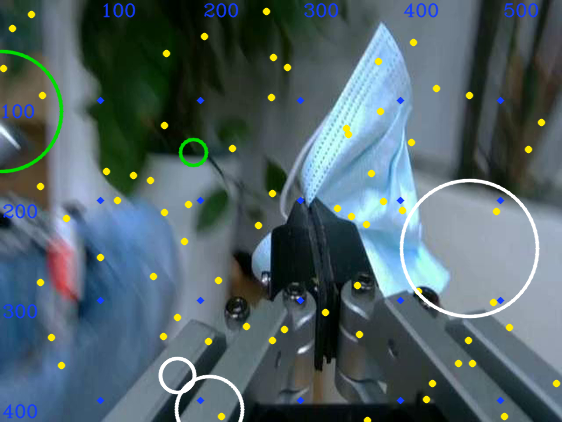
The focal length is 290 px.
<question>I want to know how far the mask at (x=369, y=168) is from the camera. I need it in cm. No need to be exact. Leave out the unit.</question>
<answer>15</answer>
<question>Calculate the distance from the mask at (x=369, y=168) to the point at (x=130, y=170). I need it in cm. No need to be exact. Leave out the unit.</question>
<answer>57</answer>
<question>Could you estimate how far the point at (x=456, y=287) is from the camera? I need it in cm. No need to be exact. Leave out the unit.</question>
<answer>27</answer>
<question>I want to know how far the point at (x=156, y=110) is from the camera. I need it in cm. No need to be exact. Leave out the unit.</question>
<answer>55</answer>
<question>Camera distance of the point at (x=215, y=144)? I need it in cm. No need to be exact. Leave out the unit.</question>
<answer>67</answer>
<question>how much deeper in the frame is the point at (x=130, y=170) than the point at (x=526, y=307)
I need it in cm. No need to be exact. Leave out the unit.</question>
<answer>35</answer>
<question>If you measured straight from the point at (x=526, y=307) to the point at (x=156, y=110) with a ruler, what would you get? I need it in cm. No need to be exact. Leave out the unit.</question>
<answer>58</answer>
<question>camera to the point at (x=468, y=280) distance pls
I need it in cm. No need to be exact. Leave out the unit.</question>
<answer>26</answer>
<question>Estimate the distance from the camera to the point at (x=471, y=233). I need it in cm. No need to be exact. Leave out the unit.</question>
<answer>26</answer>
